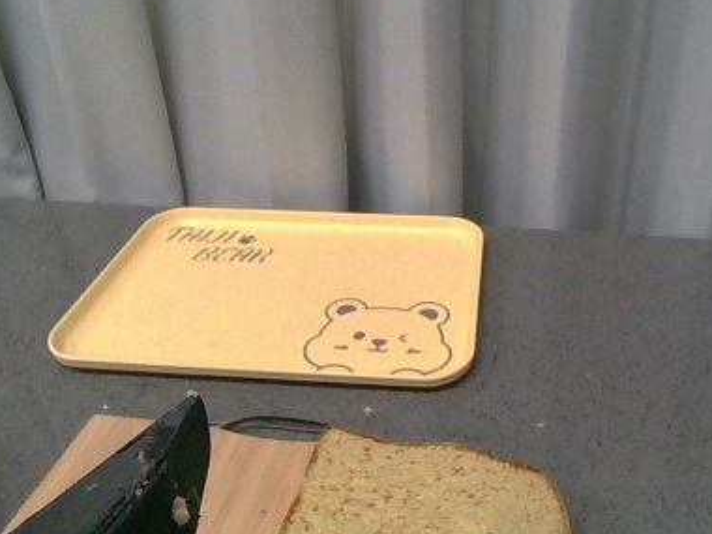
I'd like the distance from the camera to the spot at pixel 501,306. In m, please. 0.591
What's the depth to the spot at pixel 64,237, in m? 0.738
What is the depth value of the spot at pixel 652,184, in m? 0.681
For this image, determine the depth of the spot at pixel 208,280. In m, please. 0.649
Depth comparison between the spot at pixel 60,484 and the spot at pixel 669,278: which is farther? spot at pixel 669,278
